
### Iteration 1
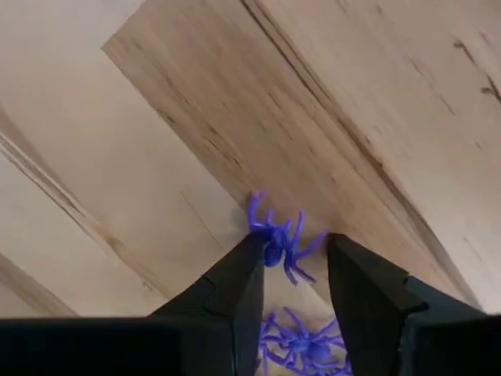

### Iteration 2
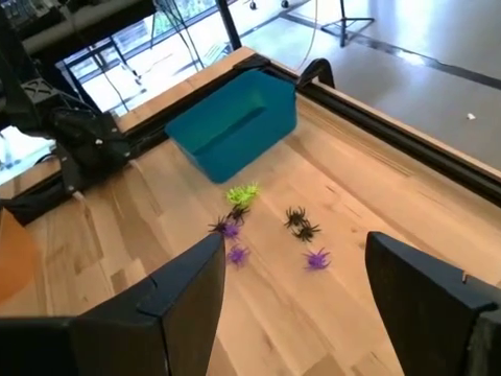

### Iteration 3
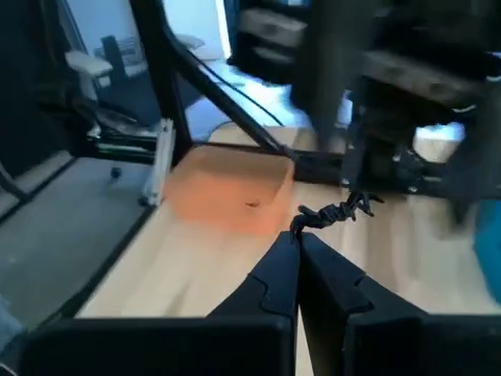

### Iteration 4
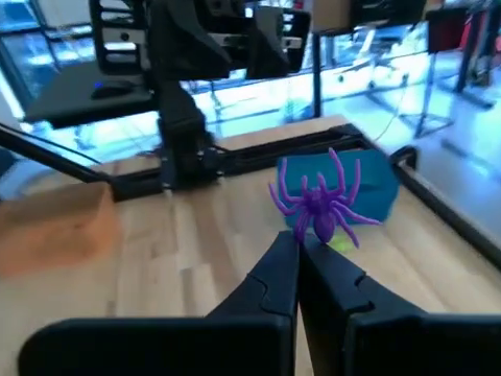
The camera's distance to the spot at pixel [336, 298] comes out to 0.065 m.
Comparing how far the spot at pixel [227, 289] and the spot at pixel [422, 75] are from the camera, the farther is the spot at pixel [422, 75].
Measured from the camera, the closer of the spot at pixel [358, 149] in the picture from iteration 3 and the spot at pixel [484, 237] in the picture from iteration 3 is the spot at pixel [484, 237] in the picture from iteration 3.
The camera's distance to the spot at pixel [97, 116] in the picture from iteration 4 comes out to 0.997 m.
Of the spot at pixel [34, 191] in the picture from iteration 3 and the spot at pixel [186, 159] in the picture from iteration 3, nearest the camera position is the spot at pixel [186, 159] in the picture from iteration 3.
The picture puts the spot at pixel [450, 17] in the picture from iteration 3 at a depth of 0.140 m.
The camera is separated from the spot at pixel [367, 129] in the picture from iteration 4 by 2.583 m.
